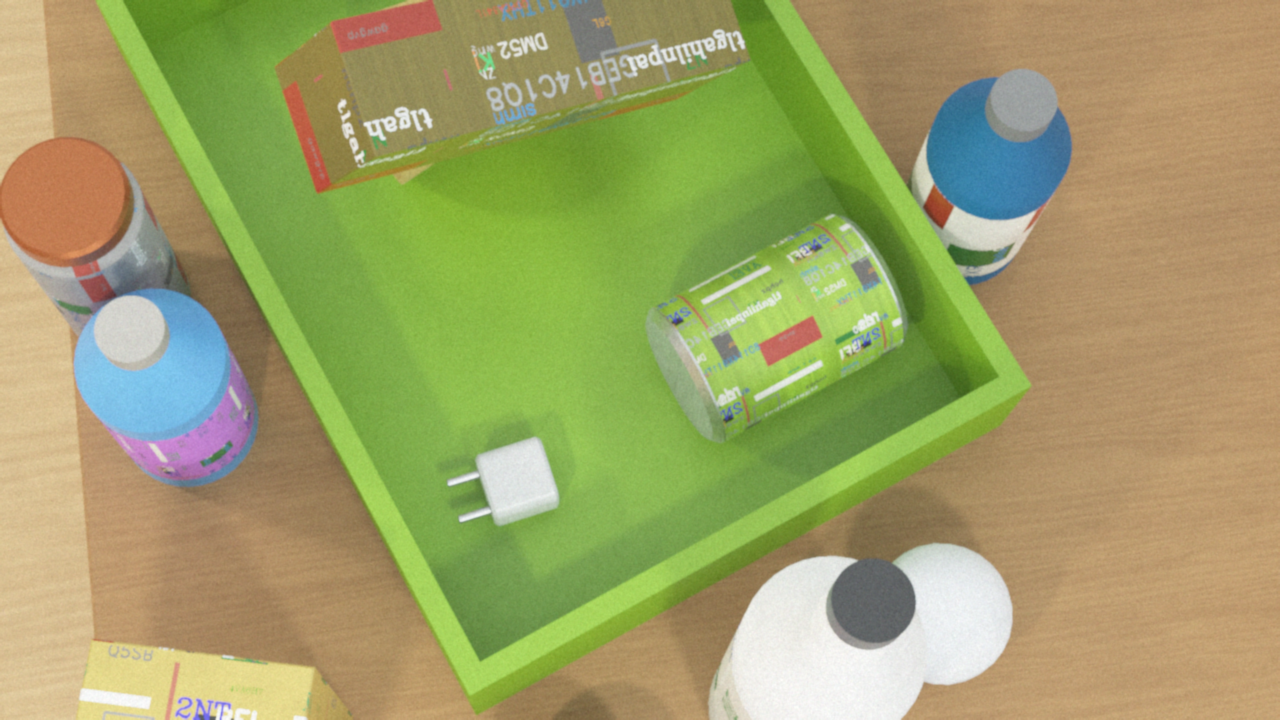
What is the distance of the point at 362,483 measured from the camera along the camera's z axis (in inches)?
38.59

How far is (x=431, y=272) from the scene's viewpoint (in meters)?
1.09

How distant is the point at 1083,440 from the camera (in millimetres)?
1076

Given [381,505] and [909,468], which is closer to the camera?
[381,505]

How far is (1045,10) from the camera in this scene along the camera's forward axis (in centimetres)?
114.2

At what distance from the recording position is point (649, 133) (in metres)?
1.11

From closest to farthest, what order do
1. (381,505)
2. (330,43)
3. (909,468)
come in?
(330,43), (381,505), (909,468)

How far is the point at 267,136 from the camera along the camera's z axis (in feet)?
3.62

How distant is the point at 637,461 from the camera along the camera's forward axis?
106.2cm

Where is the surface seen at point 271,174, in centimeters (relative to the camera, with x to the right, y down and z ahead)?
(-19.0, -9.6, 109.7)

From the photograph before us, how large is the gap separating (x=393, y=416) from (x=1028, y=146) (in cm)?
33.9

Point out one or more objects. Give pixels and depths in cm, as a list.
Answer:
- plug (512, 482): 103.0 cm
- can (777, 327): 100.7 cm

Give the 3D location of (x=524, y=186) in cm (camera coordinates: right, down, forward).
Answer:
(-6.0, -9.0, 110.0)

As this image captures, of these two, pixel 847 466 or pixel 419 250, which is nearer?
pixel 847 466

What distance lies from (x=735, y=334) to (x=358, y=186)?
225 millimetres

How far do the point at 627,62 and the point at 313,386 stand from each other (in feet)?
0.69

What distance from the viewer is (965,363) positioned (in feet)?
3.42

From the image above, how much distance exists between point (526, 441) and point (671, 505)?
8.0cm
